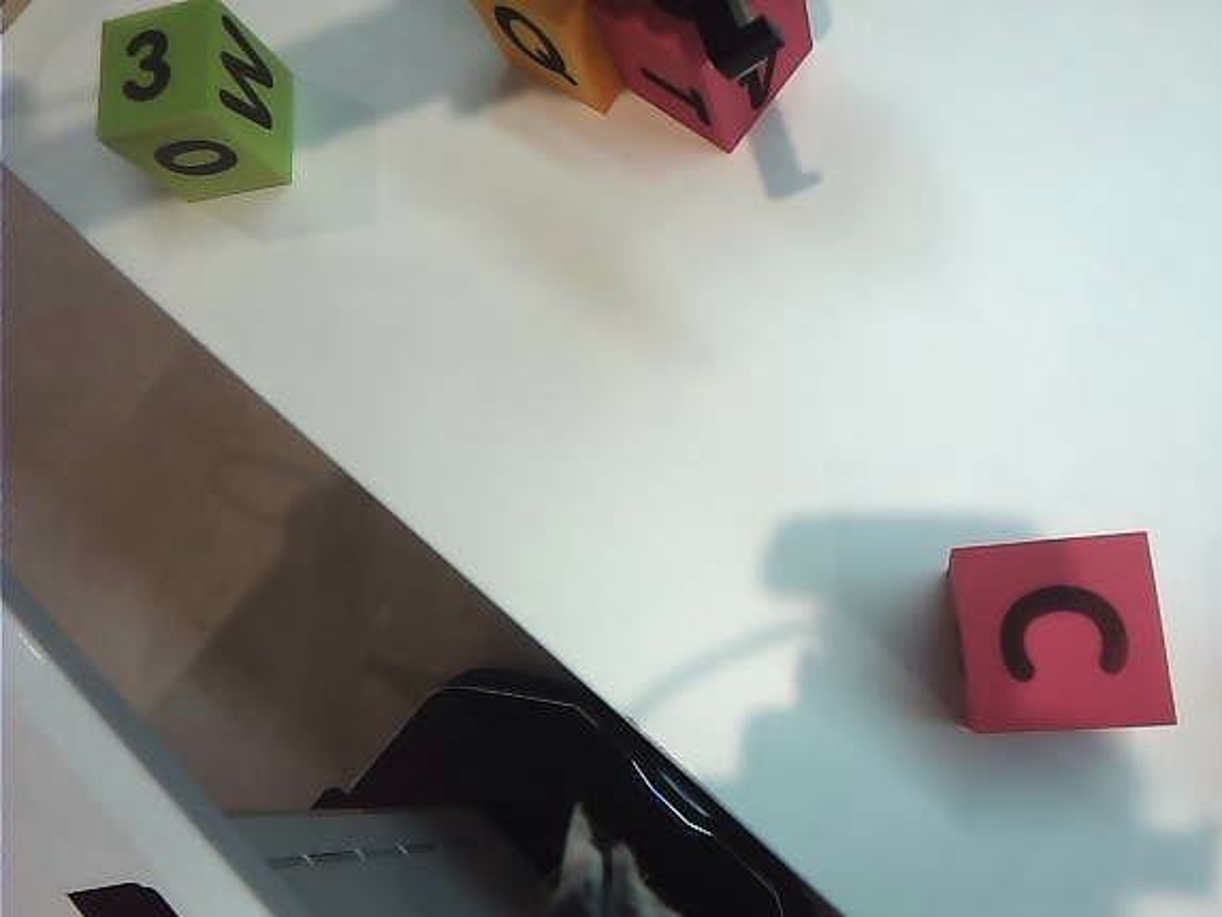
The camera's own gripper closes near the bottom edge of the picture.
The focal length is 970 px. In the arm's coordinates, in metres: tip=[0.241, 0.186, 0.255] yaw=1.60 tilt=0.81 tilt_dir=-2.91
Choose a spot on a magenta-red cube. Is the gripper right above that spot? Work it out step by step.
Magenta-red cube: pixel (1058, 617)
Spot straight below the gripper: (820, 787)
Offset right in the picture: about 0.068 m
Offset up in the picture: about 0.049 m
Picture right, in the arm's axes = (cos(yaw), sin(yaw)) = (cos(1.60), sin(1.60)) = (-0.029, 1.000)
Picture up, in the arm's axes = (-sin(yaw), cos(yaw)) = (-1.000, -0.029)
Move = offset right * picture right + offset up * picture up = 0.068 * (-0.029, 1.000) + 0.049 * (-1.000, -0.029) = (-0.051, 0.067) m
Target = tip + move = (0.241, 0.186) + (-0.051, 0.067) = (0.190, 0.253) m
Length of the move = sqrt((-0.051)^2 + 0.067^2) = 0.084 m
Lined up (within 0.02 m)? 0.084 >= 0.02, so no
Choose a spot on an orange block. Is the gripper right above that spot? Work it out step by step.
Orange block: pixel (547, 37)
Spot straight below the gripper: (820, 787)
Offset right in the picture: about -0.089 m
Offset up in the picture: about 0.253 m
Picture right, in the arm's axes = (cos(yaw), sin(yaw)) = (cos(1.60), sin(1.60)) = (-0.029, 1.000)
Picture up, in the arm's axes = (-sin(yaw), cos(yaw)) = (-1.000, -0.029)
Move = offset right * picture right + offset up * picture up = -0.089 * (-0.029, 1.000) + 0.253 * (-1.000, -0.029) = (-0.250, -0.096) m
Target = tip + move = (0.241, 0.186) + (-0.250, -0.096) = (-0.009, 0.090) m
Length of the move = sqrt((-0.250)^2 + (-0.096)^2) = 0.268 m
Lined up (within 0.02 m)? 0.268 >= 0.02, so no
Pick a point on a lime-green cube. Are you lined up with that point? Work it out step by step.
Lime-green cube: pixel (197, 94)
Spot straight below the gripper: (820, 787)
Offset right in the picture: about -0.221 m
Offset up in the picture: about 0.242 m
Picture right, in the arm's axes = (cos(yaw), sin(yaw)) = (cos(1.60), sin(1.60)) = (-0.029, 1.000)
Picture up, in the arm's axes = (-sin(yaw), cos(yaw)) = (-1.000, -0.029)
Move = offset right * picture right + offset up * picture up = -0.221 * (-0.029, 1.000) + 0.242 * (-1.000, -0.029) = (-0.236, -0.228) m
Target = tip + move = (0.241, 0.186) + (-0.236, -0.228) = (0.005, -0.042) m
Length of the move = sqrt((-0.236)^2 + (-0.228)^2) = 0.328 m
Lined up (within 0.02 m)? 0.328 >= 0.02, so no
